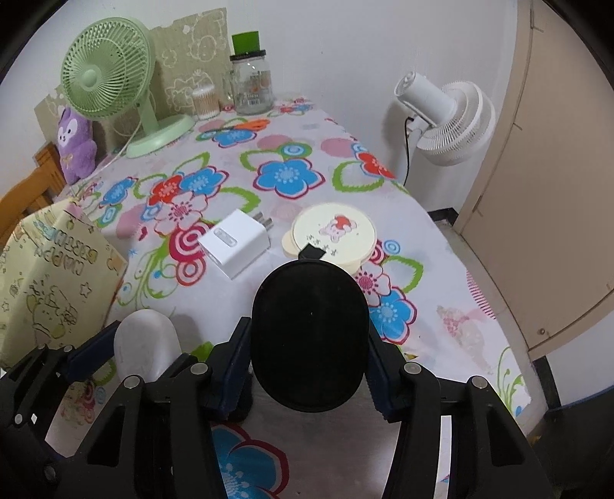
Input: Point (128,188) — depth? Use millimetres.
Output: 284 millimetres
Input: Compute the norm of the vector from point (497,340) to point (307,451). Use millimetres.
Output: 166 millimetres
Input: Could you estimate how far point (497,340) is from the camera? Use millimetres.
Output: 138 millimetres
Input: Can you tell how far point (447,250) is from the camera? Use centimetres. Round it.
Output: 19 centimetres
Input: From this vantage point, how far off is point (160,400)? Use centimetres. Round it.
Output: 6 centimetres
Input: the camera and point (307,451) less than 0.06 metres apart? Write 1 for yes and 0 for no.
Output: 0
